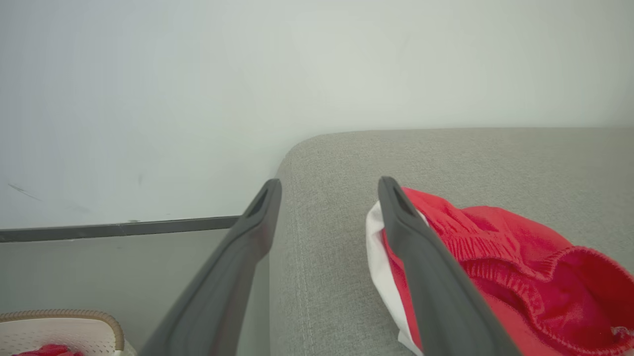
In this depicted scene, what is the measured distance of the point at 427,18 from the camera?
0.348 metres

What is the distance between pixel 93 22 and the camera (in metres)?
0.322

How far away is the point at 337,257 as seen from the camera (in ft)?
0.706

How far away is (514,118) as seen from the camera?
486 mm

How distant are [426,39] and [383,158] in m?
0.220

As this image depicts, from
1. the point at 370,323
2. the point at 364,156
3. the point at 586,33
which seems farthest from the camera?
the point at 586,33

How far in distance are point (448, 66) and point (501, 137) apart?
14.5cm

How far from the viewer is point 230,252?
7.0cm

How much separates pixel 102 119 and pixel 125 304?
0.370 meters

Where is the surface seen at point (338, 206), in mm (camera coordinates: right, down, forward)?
(20, 32, 253)

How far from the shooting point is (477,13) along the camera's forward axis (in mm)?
345

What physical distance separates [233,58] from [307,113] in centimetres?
15.1

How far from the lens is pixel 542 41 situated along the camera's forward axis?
0.376 metres

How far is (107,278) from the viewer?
507 mm

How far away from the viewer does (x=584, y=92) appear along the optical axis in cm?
44.4

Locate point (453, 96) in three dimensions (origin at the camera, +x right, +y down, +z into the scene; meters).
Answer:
(0.242, -0.143, 0.438)

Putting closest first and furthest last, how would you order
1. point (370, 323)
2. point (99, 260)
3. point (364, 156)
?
point (370, 323) < point (364, 156) < point (99, 260)

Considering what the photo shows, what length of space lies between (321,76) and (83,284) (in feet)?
2.121

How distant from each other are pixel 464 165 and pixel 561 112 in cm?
39.1

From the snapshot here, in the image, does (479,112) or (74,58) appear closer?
(74,58)

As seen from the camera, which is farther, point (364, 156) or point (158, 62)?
point (158, 62)

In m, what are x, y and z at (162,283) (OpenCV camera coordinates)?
(-0.338, 0.235, 0.515)
